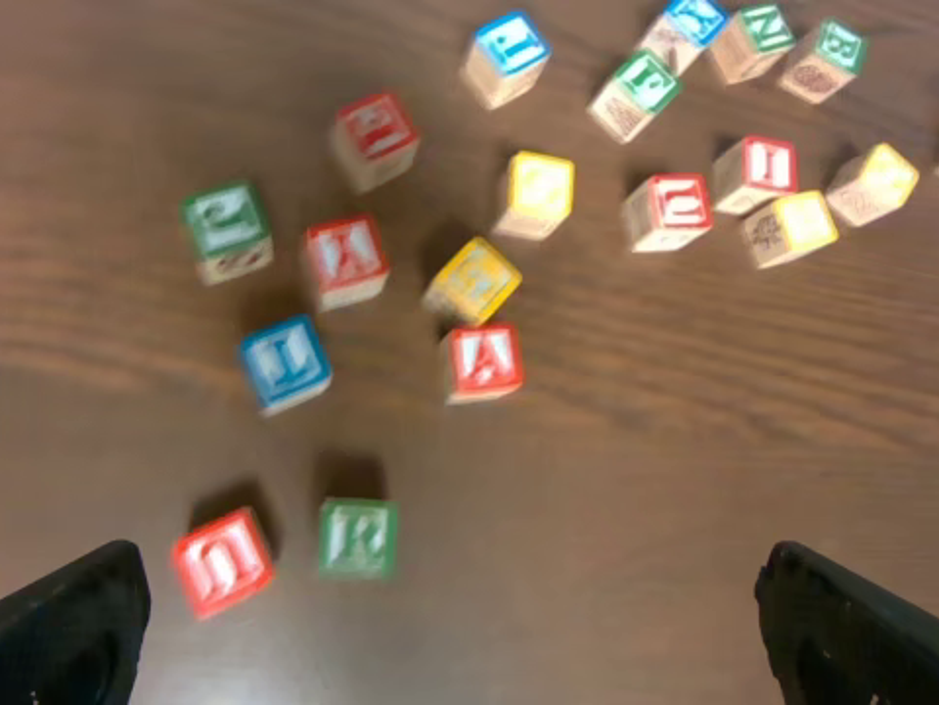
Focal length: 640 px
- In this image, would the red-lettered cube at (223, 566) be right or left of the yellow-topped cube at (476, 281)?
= left
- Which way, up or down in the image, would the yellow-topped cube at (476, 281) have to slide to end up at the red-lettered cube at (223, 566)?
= down
